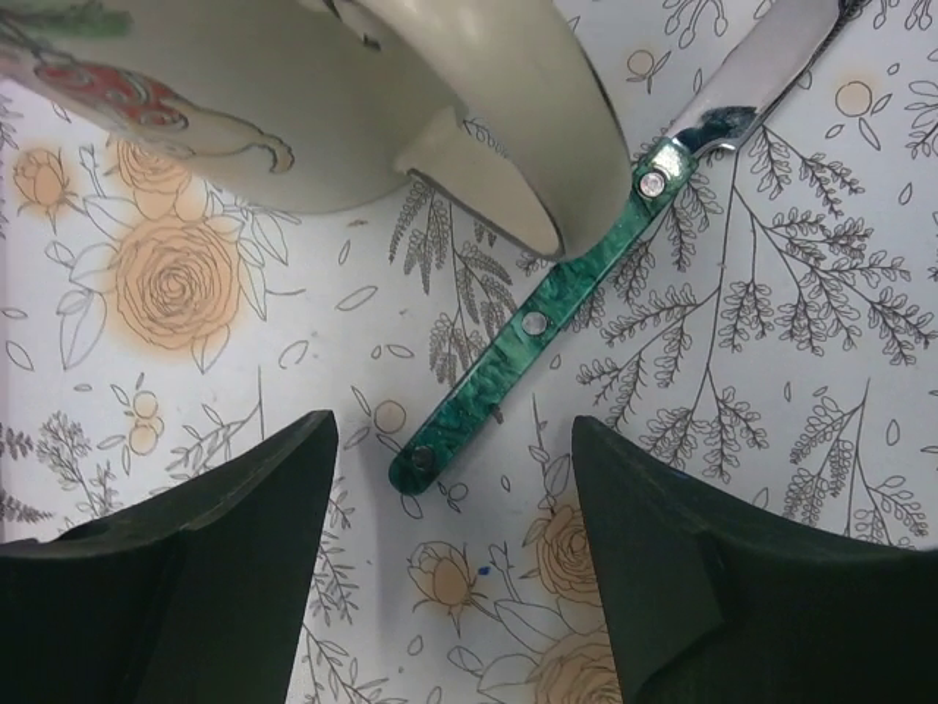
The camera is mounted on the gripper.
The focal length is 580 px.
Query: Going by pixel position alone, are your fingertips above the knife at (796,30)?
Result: No.
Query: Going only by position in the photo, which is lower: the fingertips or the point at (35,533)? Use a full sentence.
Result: In the photo, the point at (35,533) appears lower than the fingertips.
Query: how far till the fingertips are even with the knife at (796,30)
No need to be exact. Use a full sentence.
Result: The gripper's remaining advance to be level with the knife at (796,30) is 8 centimeters.
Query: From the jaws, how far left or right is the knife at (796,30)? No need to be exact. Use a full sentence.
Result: The left/right displacement of the knife at (796,30) relative to the tool tip is 9 centimeters right.
